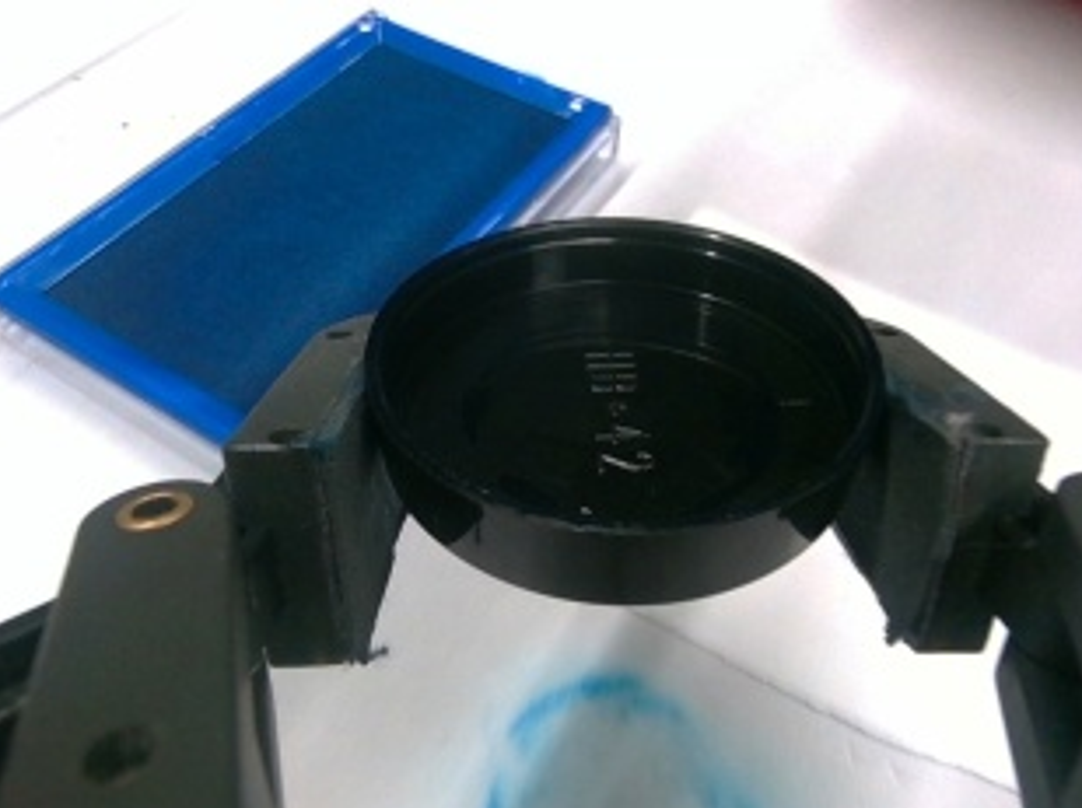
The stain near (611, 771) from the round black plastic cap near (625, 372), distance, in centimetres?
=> Around 7.0 centimetres
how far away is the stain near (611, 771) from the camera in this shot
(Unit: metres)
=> Around 0.130 metres
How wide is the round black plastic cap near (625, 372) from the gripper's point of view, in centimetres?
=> Around 5.8 centimetres
